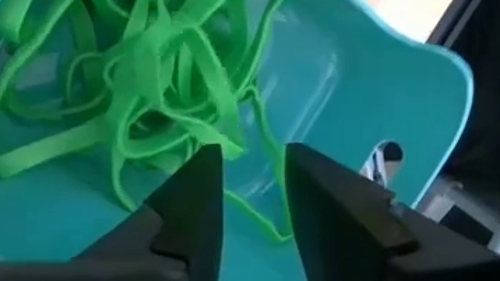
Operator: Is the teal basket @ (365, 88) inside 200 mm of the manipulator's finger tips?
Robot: Yes
